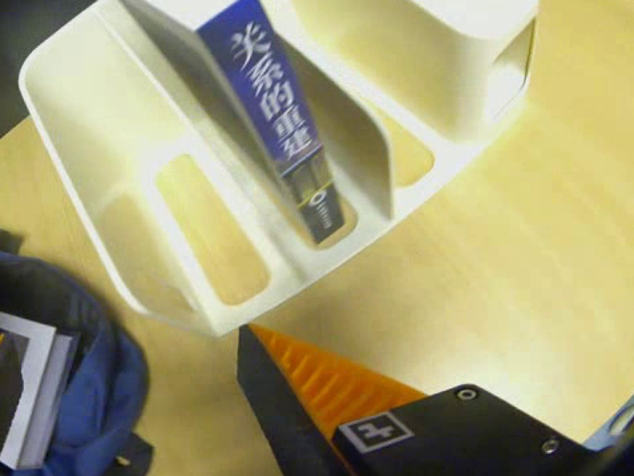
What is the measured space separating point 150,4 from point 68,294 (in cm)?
28.4

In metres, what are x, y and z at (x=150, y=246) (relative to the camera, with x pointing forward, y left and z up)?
(0.329, 0.134, -0.009)

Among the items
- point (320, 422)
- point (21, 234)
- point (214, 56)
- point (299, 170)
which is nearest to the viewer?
point (320, 422)

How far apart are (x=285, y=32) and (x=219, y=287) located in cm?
27.0

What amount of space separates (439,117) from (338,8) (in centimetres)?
12.7

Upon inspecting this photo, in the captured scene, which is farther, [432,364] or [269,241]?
[269,241]

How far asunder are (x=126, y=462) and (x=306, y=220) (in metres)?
0.265

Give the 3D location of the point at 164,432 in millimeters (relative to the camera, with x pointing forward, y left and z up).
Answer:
(307, 101, -186)

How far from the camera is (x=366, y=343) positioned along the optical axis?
12.25 inches

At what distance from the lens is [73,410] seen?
0.922 ft

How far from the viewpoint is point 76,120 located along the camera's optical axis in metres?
0.297

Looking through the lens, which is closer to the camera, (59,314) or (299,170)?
(299,170)

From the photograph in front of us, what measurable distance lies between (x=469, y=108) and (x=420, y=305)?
159 mm

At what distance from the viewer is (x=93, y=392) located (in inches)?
11.23

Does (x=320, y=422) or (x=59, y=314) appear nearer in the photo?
(x=320, y=422)

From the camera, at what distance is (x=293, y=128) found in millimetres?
200

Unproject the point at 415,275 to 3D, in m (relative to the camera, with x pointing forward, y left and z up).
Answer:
(0.323, -0.078, -0.034)

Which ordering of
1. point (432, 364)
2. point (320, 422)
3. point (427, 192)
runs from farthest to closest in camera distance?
point (427, 192)
point (432, 364)
point (320, 422)

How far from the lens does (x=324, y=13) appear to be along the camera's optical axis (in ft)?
1.081

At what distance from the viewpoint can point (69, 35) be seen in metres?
0.243

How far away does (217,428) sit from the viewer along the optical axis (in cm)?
30.4

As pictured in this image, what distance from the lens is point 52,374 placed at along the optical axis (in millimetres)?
274

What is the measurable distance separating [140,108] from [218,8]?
251mm
